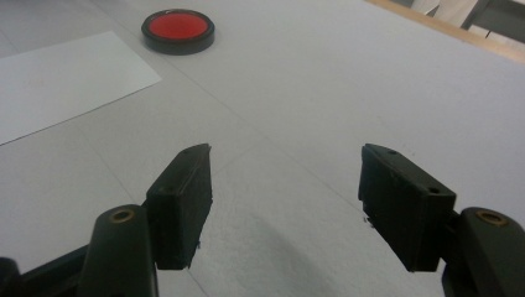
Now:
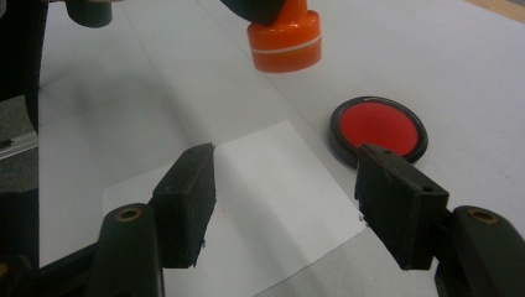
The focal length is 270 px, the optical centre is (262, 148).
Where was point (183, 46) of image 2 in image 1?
out of view
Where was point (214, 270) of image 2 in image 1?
[28, 114]
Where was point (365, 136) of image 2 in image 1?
[168, 30]
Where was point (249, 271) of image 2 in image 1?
[60, 112]
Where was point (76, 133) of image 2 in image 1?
out of view
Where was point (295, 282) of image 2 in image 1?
[98, 113]
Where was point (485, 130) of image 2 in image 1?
[263, 29]
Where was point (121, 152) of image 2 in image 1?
out of view
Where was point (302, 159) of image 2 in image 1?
[120, 51]
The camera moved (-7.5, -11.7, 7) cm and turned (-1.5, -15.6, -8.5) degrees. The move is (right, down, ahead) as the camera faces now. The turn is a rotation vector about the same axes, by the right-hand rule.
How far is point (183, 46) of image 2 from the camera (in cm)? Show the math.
In image 1: out of view, so can't triangulate
Estimated depth: about 29.4 cm
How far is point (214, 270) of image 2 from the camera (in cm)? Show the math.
In image 1: (28, 114)
Lens distortion: small
Corrected for the turn = (28, 114) rotated by (1.5, 15.6, 8.5) degrees = (140, 89)
Disparity in y = 89 - 270 = -181 px
Pixels from centre = 89 - 148 = -59 px
Depth = (focal length * move down - pixels from centre * move ahead) / disparity = (270 * (-11.7) - (-59) * 7) / (-181) = (-3159 - (-413)) / (-181) = -2746 / (-181) = 15.2 cm
